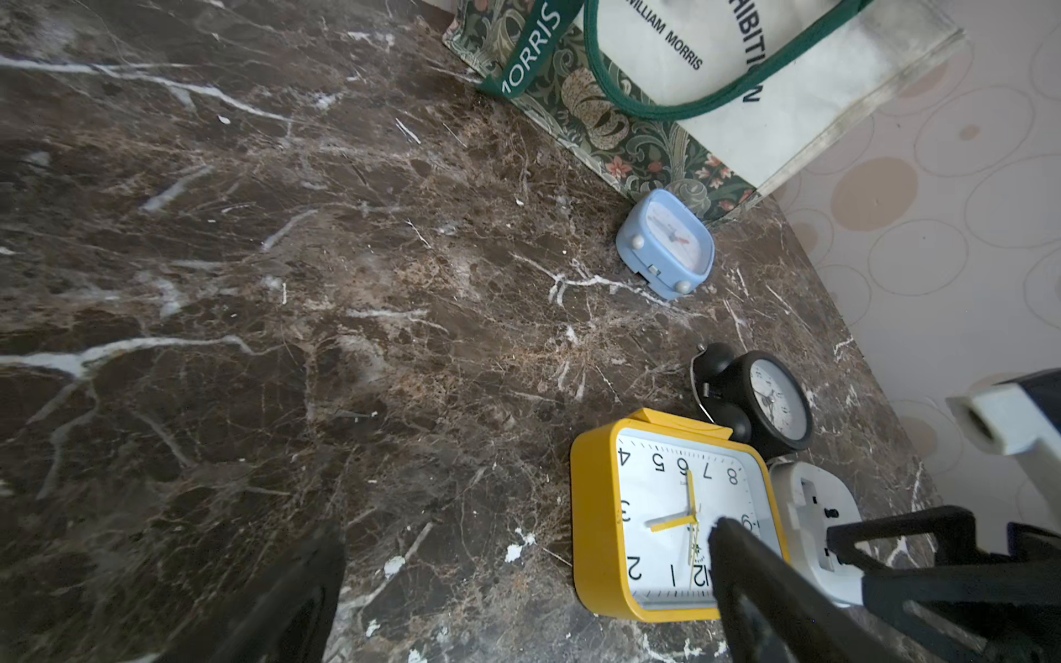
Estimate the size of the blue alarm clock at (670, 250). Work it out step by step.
Real size ≈ 9.0 cm
Edge pixels: (631, 211), (702, 282)
Apparent size = √((702 − 631)² + (282 − 211)²) = 100 px
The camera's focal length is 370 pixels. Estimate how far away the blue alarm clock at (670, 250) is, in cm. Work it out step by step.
Distance = focal length × real size / apparent size = 370 × 9.0 / 100 = 33.3 cm
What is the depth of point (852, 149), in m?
0.611
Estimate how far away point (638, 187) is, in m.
0.407
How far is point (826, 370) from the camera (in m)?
0.468
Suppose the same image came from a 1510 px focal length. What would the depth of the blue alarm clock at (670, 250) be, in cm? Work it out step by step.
Distance = focal length × real size / apparent size = 1510 × 9.0 / 100 = 135.9 cm
